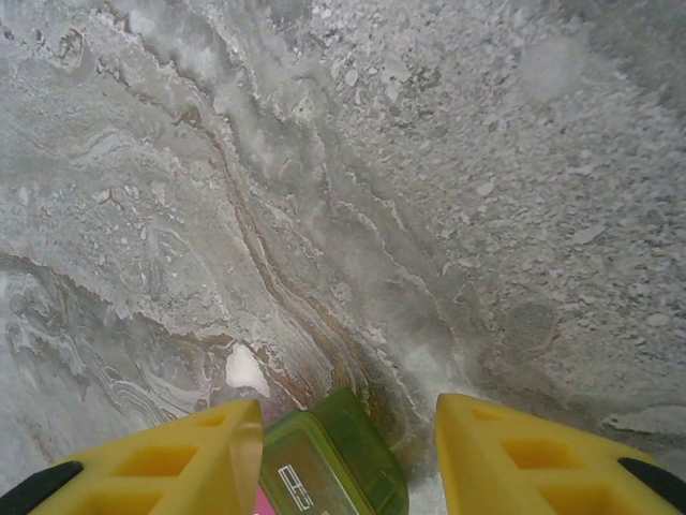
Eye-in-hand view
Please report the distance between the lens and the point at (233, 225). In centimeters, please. 14.1 cm
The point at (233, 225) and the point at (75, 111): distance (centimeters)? 11.1 cm
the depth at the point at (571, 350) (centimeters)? 8.9 cm
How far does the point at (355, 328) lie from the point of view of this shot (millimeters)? 120 mm
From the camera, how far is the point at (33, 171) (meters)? 0.219 m
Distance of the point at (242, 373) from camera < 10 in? yes
